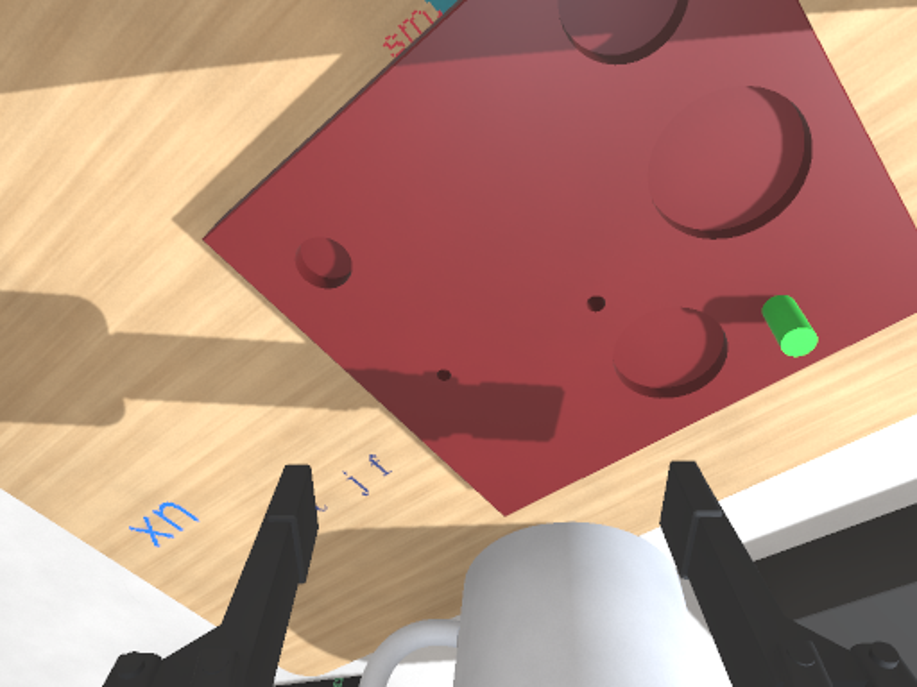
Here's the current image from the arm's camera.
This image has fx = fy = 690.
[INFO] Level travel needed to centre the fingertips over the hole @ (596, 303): 1.8 in
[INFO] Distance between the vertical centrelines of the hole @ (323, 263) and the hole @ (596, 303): 3.0 in
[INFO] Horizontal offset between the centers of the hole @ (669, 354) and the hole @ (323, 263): 4.0 in
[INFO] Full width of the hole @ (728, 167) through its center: 1.5 in
